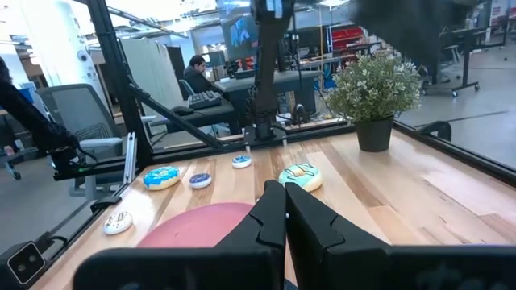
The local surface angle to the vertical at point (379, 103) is 16°.
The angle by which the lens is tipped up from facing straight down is 71°.
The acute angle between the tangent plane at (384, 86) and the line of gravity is 16°.
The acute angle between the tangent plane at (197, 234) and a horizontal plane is 3°.
